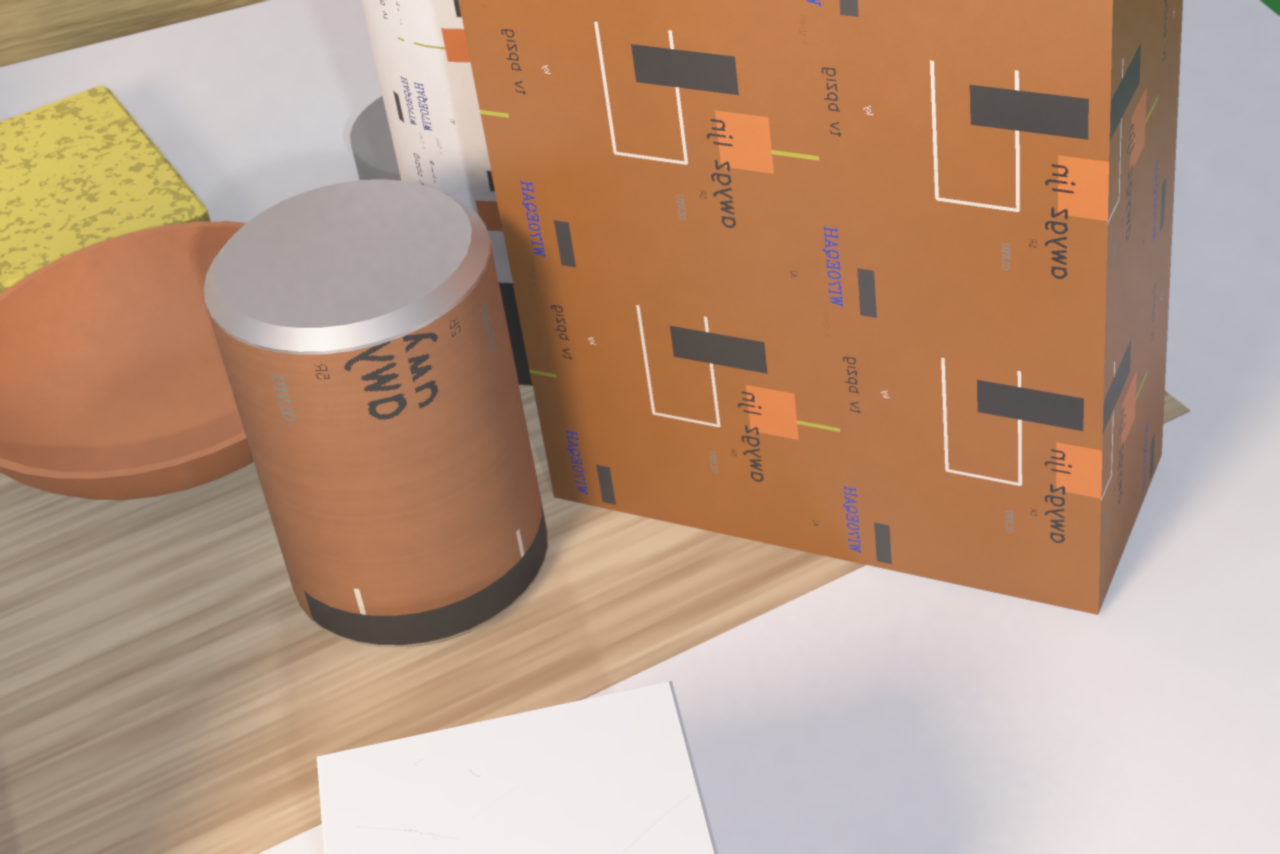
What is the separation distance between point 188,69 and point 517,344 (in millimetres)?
276

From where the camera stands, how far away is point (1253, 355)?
63.7 cm

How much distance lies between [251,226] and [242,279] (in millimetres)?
24

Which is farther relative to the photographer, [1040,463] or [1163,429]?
[1163,429]

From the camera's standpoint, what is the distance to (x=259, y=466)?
55.9cm

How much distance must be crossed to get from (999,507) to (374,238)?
0.577 feet

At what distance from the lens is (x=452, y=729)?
1.422 ft

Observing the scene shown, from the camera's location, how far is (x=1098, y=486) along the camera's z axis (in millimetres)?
531

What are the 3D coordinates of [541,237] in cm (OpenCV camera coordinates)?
(-2.6, -5.0, 55.9)

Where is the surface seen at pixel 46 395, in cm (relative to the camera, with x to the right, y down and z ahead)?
(-19.1, -1.0, 68.0)

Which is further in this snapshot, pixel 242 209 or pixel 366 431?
pixel 242 209

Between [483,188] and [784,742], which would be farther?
[483,188]

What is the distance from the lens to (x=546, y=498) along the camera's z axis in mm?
624

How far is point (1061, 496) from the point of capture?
53.9 cm

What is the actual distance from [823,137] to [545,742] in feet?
0.535

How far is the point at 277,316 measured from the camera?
51.9cm

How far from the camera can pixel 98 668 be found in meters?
0.591
